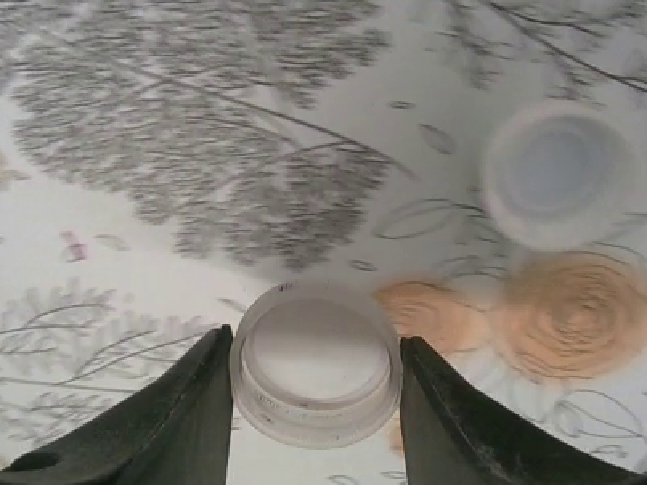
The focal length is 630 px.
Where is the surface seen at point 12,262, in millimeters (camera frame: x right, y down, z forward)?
(-87, 6, 175)

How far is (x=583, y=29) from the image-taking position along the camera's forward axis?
13.1cm

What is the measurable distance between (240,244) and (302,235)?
1.7 centimetres

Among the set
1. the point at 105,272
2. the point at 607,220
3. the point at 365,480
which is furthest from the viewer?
the point at 365,480

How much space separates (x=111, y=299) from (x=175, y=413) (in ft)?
0.304

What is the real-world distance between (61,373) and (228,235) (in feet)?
0.245

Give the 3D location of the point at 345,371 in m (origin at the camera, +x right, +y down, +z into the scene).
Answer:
(0.006, 0.032, 0.155)

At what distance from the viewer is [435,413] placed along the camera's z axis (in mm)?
94

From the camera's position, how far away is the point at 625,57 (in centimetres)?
13.2

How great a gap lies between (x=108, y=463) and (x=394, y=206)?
99 mm

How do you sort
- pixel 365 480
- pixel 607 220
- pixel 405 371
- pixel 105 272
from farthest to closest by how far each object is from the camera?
1. pixel 365 480
2. pixel 105 272
3. pixel 607 220
4. pixel 405 371

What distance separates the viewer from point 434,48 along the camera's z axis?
0.448 feet

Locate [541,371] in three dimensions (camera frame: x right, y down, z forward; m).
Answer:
(0.059, 0.035, 0.169)

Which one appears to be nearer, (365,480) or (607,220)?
(607,220)

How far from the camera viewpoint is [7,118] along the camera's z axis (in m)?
0.156

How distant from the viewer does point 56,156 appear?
159 mm

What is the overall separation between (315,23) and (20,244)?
0.100m

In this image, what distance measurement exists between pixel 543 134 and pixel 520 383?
0.069 metres

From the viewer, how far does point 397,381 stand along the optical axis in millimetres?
154

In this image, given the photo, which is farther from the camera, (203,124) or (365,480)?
(365,480)

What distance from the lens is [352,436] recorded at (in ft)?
0.534

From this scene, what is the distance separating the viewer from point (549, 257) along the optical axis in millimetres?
154
